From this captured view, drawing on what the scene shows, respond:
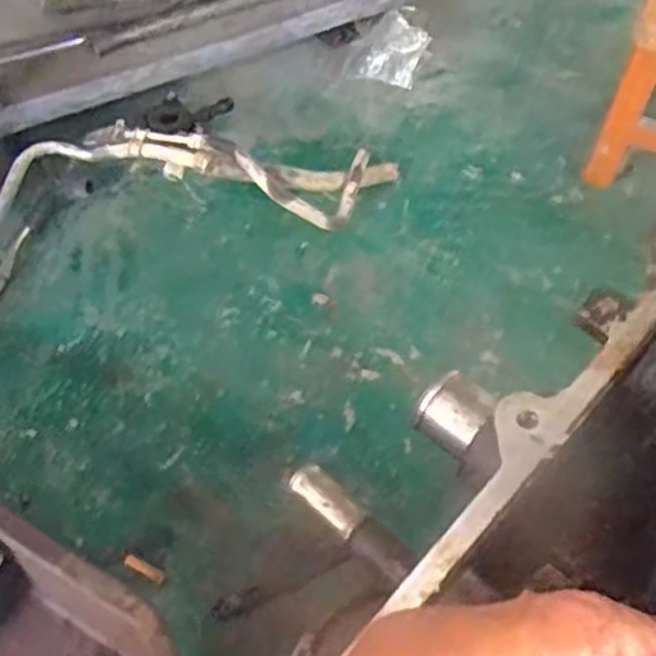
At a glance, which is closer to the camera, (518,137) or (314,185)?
(314,185)

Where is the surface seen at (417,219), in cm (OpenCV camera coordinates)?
(11.1, -13.8, 102.3)

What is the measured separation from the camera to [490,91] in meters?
1.140

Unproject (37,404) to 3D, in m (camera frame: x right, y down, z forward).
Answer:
(-0.305, 0.080, 0.839)

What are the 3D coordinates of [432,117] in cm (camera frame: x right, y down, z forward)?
(14.6, -29.6, 112.4)

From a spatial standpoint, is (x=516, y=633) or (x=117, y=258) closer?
(x=516, y=633)

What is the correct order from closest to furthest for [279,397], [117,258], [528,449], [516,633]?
1. [516,633]
2. [528,449]
3. [279,397]
4. [117,258]

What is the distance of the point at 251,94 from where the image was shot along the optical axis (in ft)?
3.717

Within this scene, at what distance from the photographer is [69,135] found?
1.019 metres

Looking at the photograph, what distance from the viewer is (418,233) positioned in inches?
39.65

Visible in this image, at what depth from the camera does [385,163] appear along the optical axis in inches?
40.94

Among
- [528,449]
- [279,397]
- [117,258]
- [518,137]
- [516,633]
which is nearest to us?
[516,633]

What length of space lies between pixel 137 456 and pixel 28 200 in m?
0.361

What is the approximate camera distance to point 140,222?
100.3 cm

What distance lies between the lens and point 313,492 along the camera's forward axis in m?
0.351

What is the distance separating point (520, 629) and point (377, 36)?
1.095m

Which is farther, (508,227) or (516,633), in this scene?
(508,227)

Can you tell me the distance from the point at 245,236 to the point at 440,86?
0.381 meters

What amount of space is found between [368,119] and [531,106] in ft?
0.740

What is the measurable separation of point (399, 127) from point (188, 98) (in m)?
0.295

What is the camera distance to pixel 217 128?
109.0 cm

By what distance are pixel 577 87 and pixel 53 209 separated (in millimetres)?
734

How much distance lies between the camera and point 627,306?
0.275 meters
